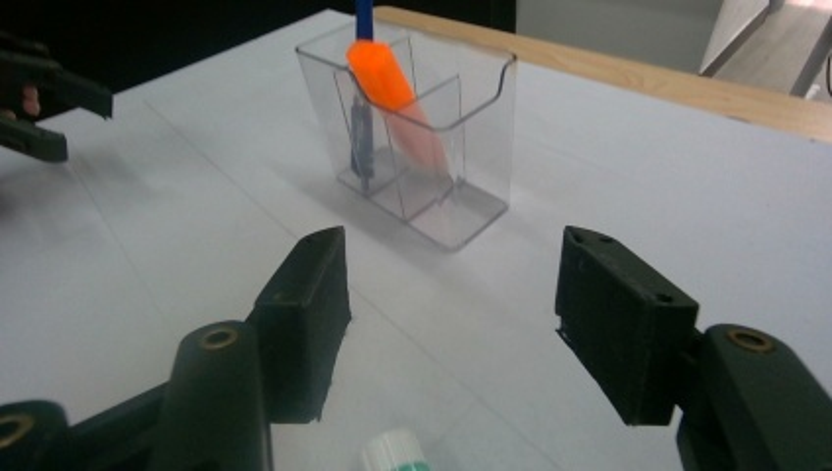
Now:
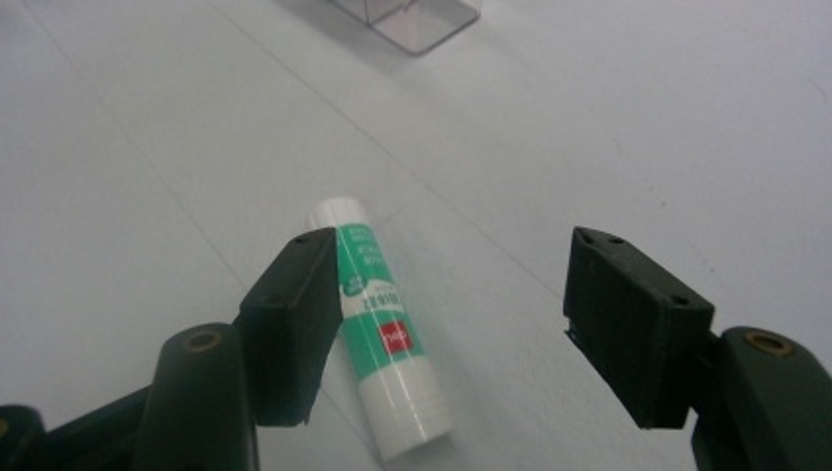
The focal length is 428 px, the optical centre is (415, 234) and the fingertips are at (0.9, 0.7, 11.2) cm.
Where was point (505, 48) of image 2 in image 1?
[537, 237]
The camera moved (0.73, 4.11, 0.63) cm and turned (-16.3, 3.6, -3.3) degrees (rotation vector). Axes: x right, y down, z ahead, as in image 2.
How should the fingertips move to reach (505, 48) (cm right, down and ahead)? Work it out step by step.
Same point in image 1: (537, 237)
Lens distortion: small
Without the rotation = (537, 237) rotated by (16.3, -3.6, 3.3) degrees = (515, 120)
Shift in y = 120 - 48 = 72 px
Pixels from centre = 120 - 234 = -114 px
Depth = (focal length * move down - pixels from centre * move ahead) / shift = (428 * 4.11 - (-114) * 0.63) / 72 = (1759.08 - (-71.82)) / 72 = 1830.9 / 72 = 25.4 cm
Right of the camera ~ 5.4 cm
Down from the camera ~ -11.2 cm
From the fingertips = (right, down, depth) - fingertips = (5.4, -11.2, 25.4) - (0.9, 0.7, 11.2) = (4.5, -11.9, 14.2) cm
Would closing now pinch that exact spot? no
